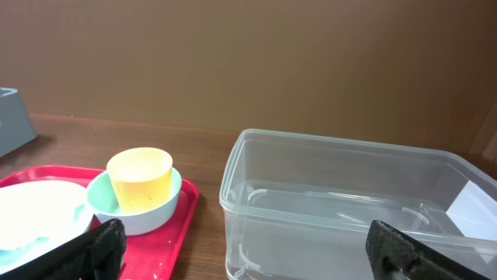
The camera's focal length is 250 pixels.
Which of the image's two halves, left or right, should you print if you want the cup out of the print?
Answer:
right
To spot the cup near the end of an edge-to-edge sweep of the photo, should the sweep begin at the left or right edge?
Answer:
right
